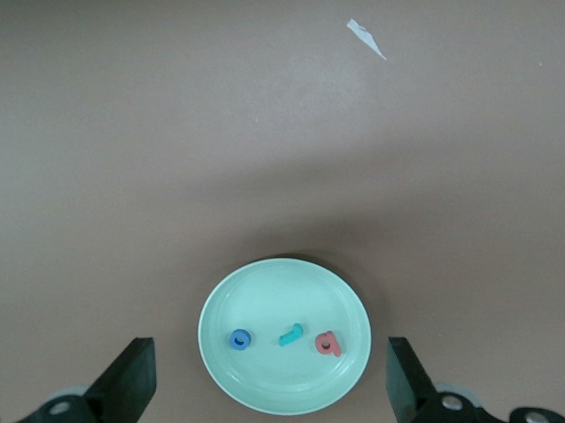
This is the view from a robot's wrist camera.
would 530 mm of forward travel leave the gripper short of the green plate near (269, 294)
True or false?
False
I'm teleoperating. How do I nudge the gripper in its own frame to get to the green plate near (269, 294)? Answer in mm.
22 mm to the left, 77 mm down, 288 mm forward
